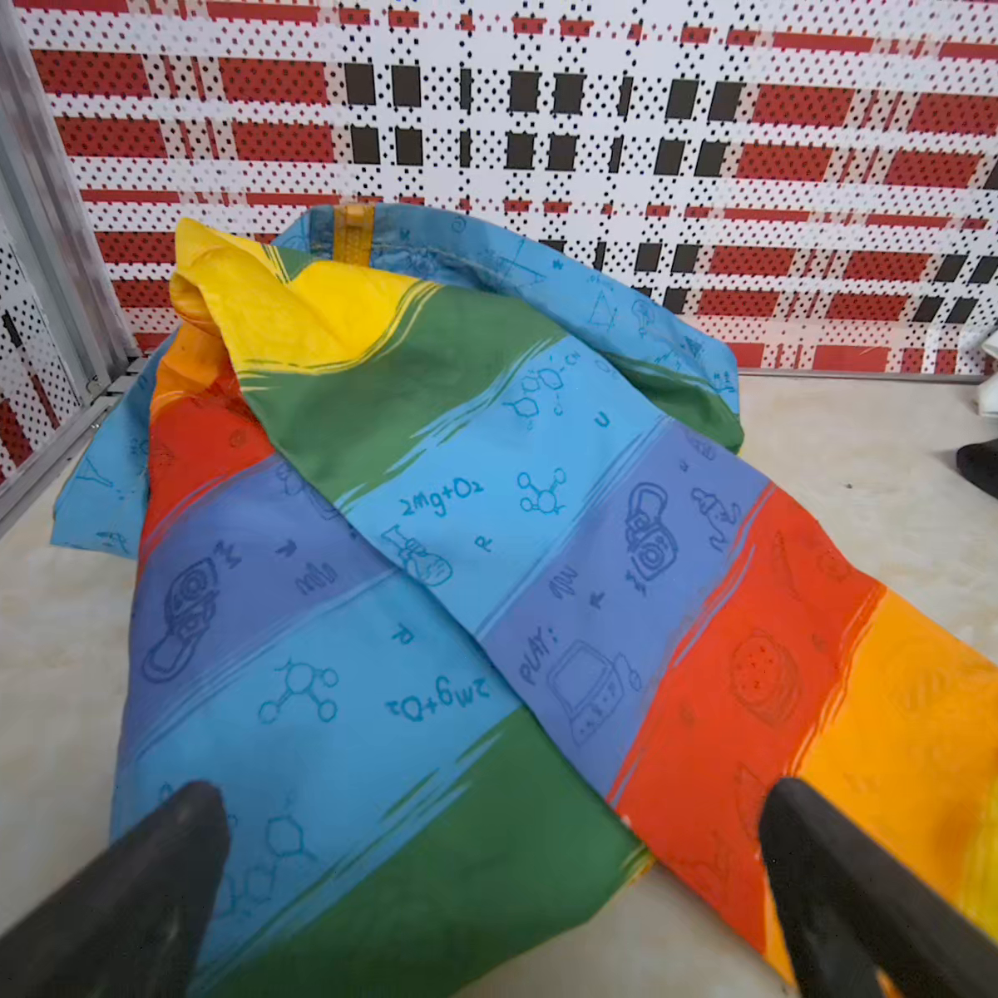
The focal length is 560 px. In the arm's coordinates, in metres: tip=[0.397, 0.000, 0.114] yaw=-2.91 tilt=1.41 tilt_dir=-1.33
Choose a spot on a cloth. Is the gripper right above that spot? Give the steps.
Cloth: at (461, 562)
Going straight down, the gripper lands: below the image
Gap right in the image ≈ -0.008 m
Gap up in the image ≈ 0.086 m
Image right, in the arm's axes = (cos(yaw), sin(yaw)) = (cos(-2.91), sin(-2.91)) = (-0.973, -0.230)
Image up, in the arm's axes = (-sin(yaw), cos(yaw)) = (0.230, -0.973)
Move = gap right * image right + gap up * image up = -0.008 * (-0.973, -0.230) + 0.086 * (0.230, -0.973) = (0.028, -0.082) m
Goal = tip + move = (0.397, 0.000) + (0.028, -0.082) = (0.425, -0.082) m
Length of the move = sqrt(0.028^2 + (-0.082)^2) = 0.087 m
Lined up (within 0.02 m)? 0.087 >= 0.02, so no
